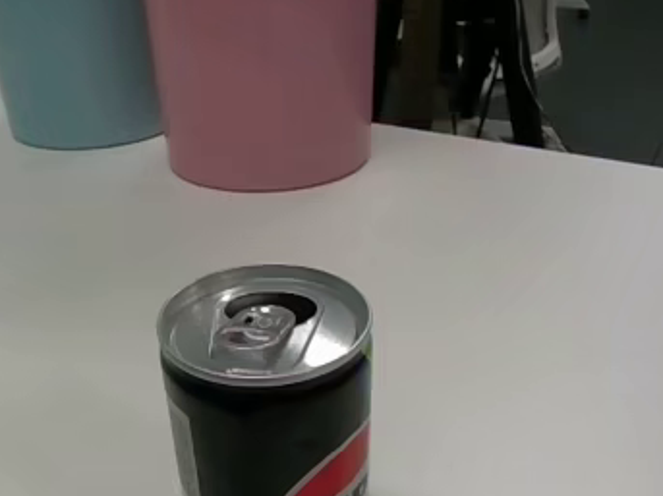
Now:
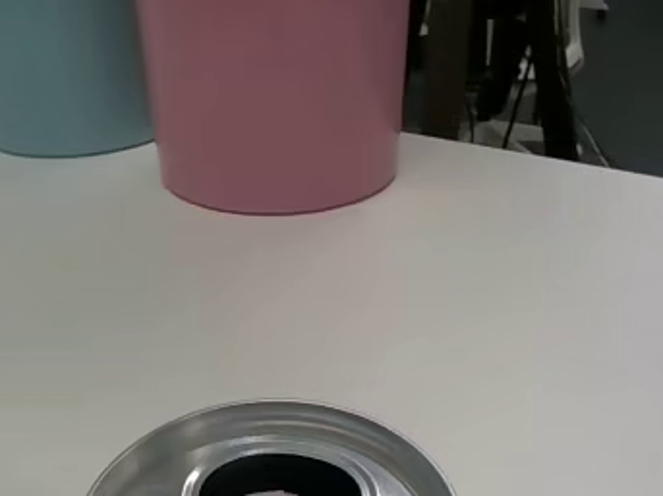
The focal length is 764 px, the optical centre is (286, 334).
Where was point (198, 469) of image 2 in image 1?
[225, 298]
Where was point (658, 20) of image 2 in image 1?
[638, 18]
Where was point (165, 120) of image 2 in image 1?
[173, 117]
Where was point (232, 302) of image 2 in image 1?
[233, 258]
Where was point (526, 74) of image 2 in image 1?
[495, 72]
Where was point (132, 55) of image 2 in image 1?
[142, 60]
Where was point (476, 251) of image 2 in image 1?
[431, 217]
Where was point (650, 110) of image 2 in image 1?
[630, 106]
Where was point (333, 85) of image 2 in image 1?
[312, 84]
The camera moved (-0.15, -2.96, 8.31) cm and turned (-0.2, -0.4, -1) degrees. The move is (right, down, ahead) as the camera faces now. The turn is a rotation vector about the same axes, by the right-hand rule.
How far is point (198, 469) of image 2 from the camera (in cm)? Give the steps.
Match in image 1: (225, 298)
Lens distortion: small
Corrected for the turn = (225, 298) rotated by (0.2, 0.4, 1) degrees = (231, 294)
Shift in y = 294 − 469 = -175 px
Pixels from centre = 294 − 334 = -40 px
Depth = (focal length × move down − pixels from centre × move ahead) ÷ shift = (764 × (-2.96) − (-40) × 8.31) ÷ (-175) = (-2261.44 − (-332.4)) ÷ (-175) = -1929.04 ÷ (-175) = 11.0 cm
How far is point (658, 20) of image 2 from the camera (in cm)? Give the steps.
Match in image 1: (638, 18)
Lens distortion: small
Corrected for the turn = (638, 18) rotated by (0.2, 0.4, 1) degrees = (651, 20)
Shift in x = 651 − 658 = -7 px, too small to triangulate
Estimated depth ≈ 444.6 cm
